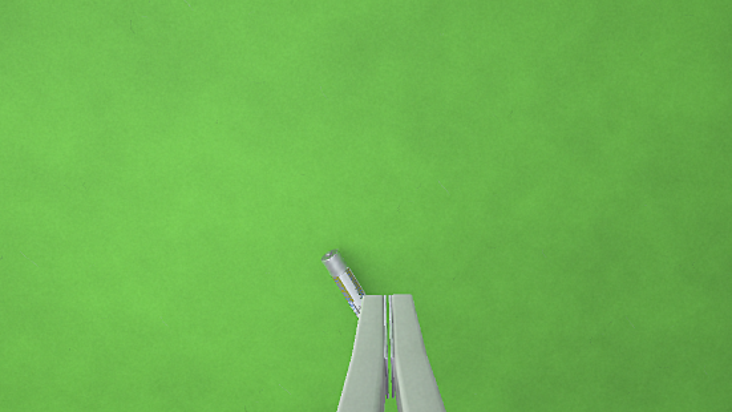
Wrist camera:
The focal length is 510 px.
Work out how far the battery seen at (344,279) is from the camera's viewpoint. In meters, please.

It's 0.268 meters away.

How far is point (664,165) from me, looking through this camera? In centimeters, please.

The depth is 27.4 centimeters.

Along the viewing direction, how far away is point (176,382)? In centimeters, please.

Estimated at 29.1 centimeters.

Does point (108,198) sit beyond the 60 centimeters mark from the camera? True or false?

False

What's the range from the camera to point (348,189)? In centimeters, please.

26.3 centimeters or so.

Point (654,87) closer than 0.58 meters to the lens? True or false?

True

